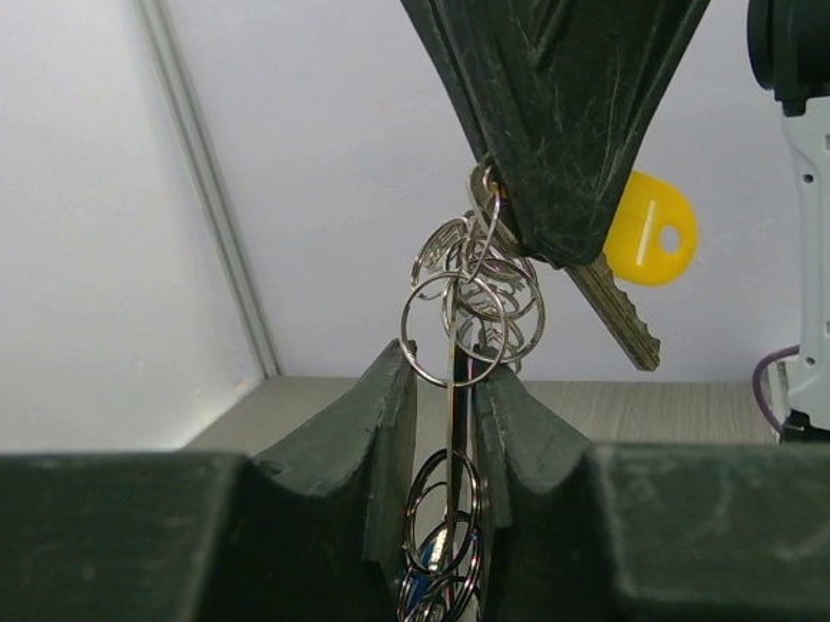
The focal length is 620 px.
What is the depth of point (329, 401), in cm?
85.8
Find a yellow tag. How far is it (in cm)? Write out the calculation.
Pixel: (655, 208)
Edge pixels: (635, 284), (671, 186)
Apparent size = sqrt((671 - 635)^2 + (284 - 186)^2) = 104 px
Physical size: about 2.1 cm
Distance = focal length * physical size / apparent size = 620 * 2.1 / 104 = 12.5 cm
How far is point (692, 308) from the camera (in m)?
0.707
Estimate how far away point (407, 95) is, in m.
0.743
